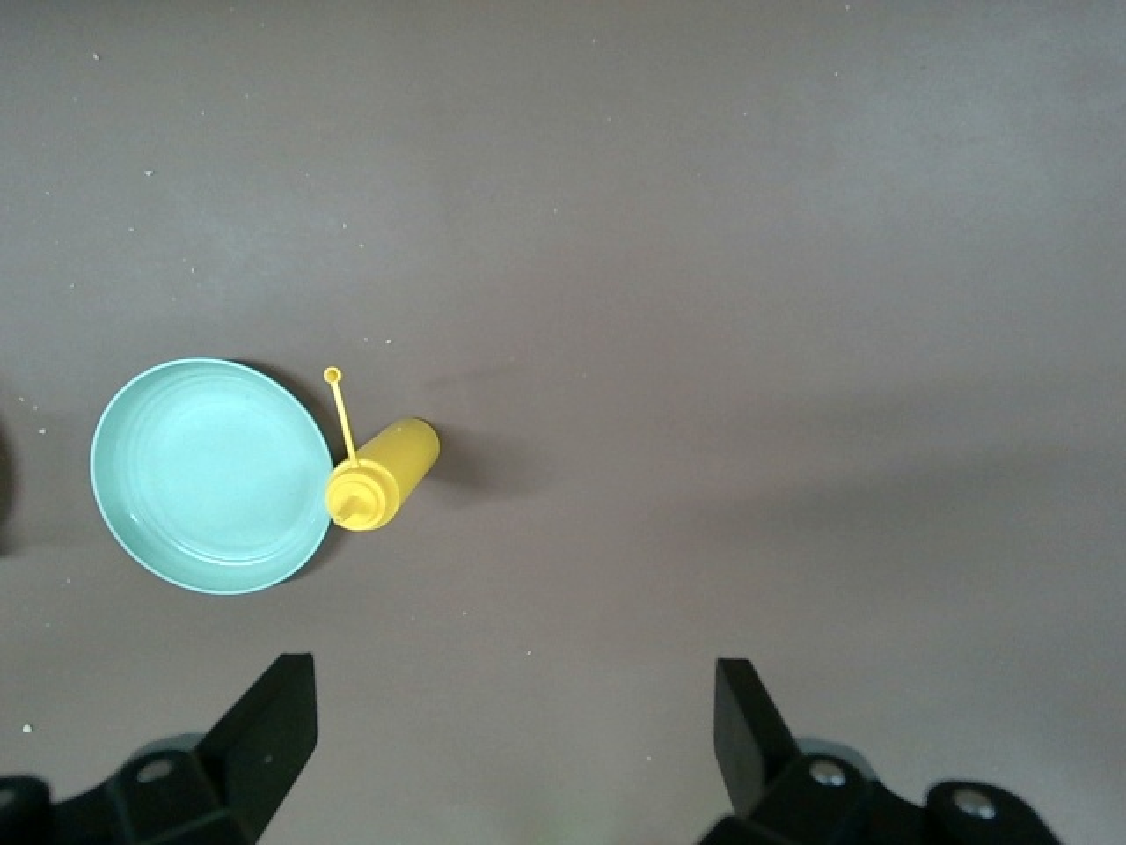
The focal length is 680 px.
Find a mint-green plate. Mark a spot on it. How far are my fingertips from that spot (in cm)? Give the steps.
Where the fingertips would meet: pixel (522, 673), depth ~ 16.4 cm
Mint-green plate: pixel (208, 458), depth ~ 56.5 cm
Forward = object depth - fingertip depth = 56.5 - 16.4 = 40.1 cm
Right of the fingertips ~ -28.9 cm
Down from the fingertips ~ -3.2 cm
Total distance = sqrt(forward**2 + right**2 + down**2) = sqrt(40.1**2 + (-28.9)**2 + (-3.2)**2) = 49.5 cm
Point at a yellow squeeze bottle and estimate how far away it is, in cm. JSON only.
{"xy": [373, 483], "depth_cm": 42.2}
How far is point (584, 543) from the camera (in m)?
0.580
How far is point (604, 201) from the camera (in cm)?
52.6
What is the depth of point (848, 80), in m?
0.508
